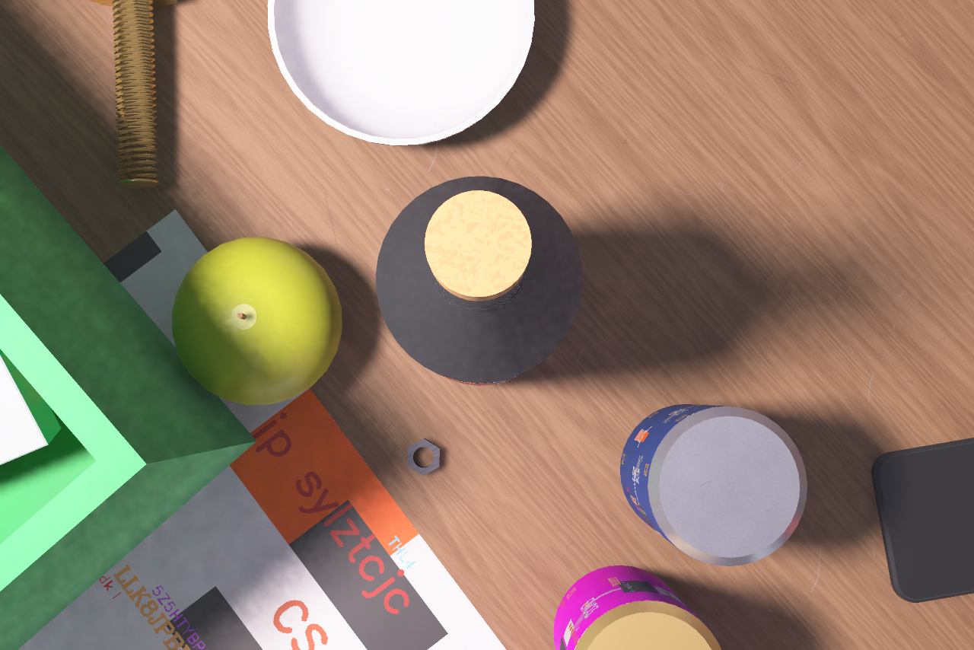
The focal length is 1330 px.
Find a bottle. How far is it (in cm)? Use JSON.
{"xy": [479, 272], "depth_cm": 37.3}
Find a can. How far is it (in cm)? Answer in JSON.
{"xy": [715, 481], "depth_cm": 54.8}
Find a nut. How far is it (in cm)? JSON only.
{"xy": [418, 467], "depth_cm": 66.1}
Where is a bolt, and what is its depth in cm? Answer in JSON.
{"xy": [135, 90], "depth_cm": 64.9}
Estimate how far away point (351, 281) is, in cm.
67.5
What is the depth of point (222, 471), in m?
0.669
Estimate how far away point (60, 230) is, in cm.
64.1
